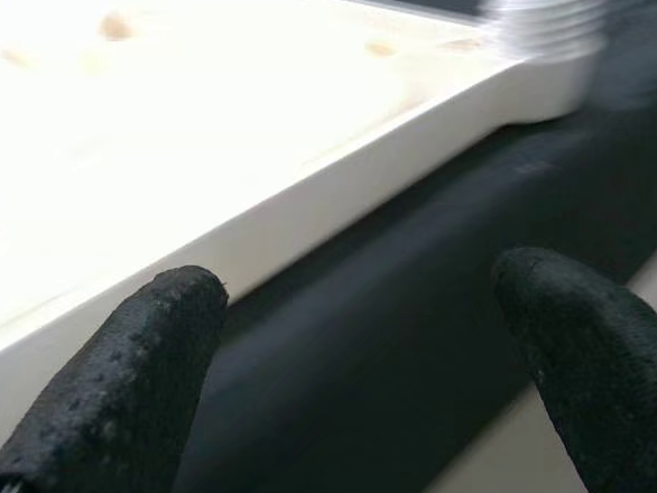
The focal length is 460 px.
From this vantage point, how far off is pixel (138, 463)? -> 63 mm
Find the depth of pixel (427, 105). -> 204 mm
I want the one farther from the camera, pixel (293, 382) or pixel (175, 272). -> pixel (293, 382)
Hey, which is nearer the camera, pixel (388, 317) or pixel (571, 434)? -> pixel (571, 434)
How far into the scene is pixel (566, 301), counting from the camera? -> 78 mm
